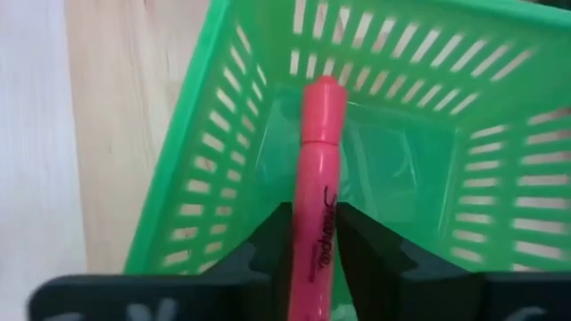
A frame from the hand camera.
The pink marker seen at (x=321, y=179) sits 2.1 cm from the gripper's fingertips.
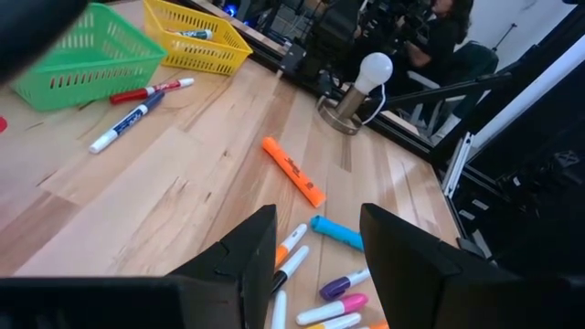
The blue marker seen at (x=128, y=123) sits 28.7 cm from the gripper's fingertips.
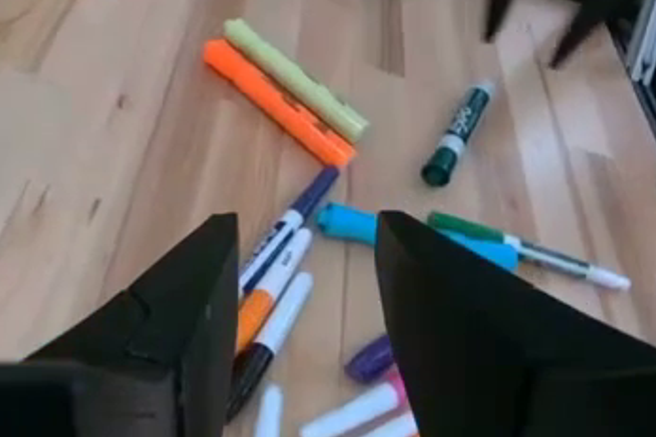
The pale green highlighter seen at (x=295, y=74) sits 29.9 cm from the gripper's fingertips.
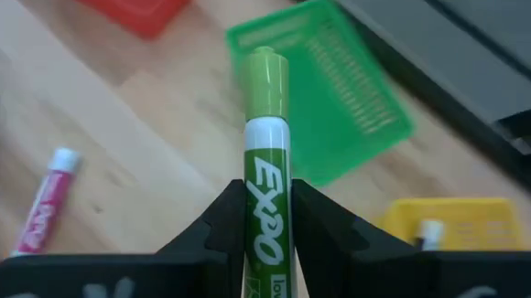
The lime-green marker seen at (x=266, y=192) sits 1.6 cm from the gripper's fingertips.
